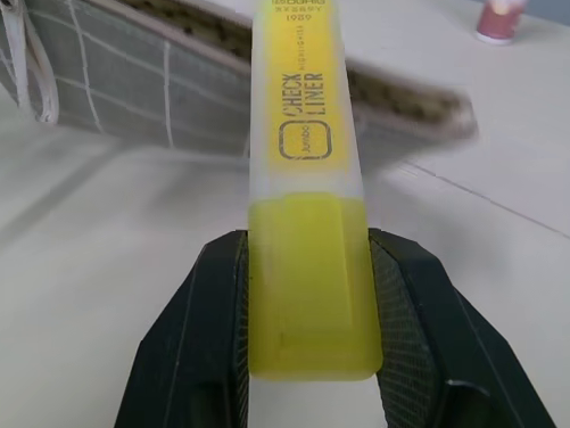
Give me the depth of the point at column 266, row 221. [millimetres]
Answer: The point at column 266, row 221 sits about 94 millimetres away.
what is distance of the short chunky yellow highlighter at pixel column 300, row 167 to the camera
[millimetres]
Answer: Approximately 102 millimetres.
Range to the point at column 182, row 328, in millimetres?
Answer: 64 millimetres or so.
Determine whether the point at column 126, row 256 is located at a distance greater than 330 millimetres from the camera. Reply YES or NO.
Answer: NO
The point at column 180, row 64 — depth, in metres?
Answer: About 0.174 metres.
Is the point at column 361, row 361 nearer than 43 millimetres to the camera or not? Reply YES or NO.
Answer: NO
